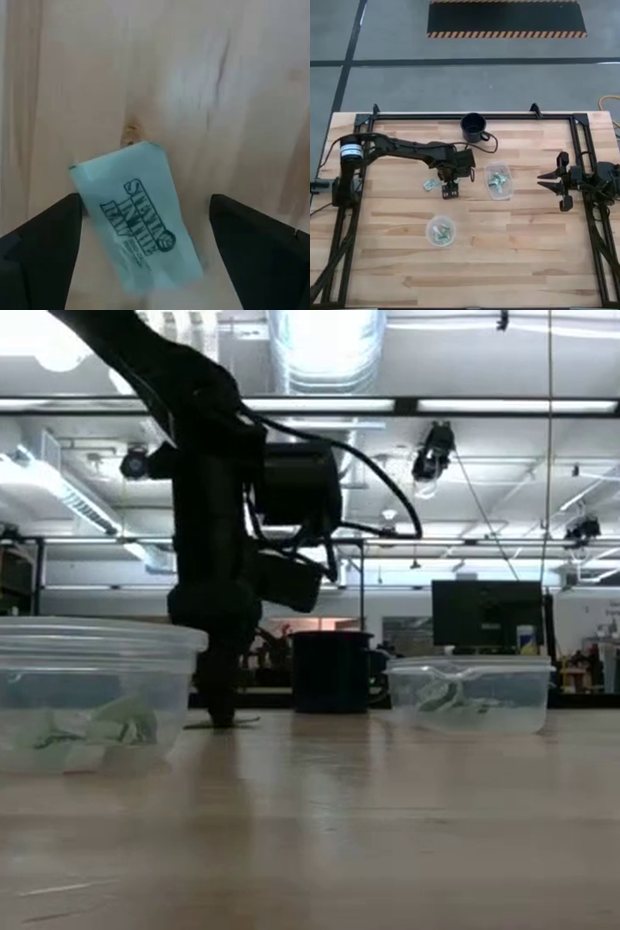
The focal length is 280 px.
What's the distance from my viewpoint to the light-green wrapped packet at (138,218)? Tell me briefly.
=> It's about 11.1 centimetres away.
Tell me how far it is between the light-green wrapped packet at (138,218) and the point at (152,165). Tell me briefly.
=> Close to 2.2 centimetres.
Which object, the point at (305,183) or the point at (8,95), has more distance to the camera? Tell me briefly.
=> The point at (305,183), it's more distant.
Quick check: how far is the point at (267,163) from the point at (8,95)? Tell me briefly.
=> Somewhere around 10.2 centimetres.
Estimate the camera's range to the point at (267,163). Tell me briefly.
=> It's about 11.5 centimetres away.
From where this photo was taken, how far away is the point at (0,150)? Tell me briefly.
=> It's roughly 10.2 centimetres from the lens.
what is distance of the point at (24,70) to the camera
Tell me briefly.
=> That's 9.6 centimetres.
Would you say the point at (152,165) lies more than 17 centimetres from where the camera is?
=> no
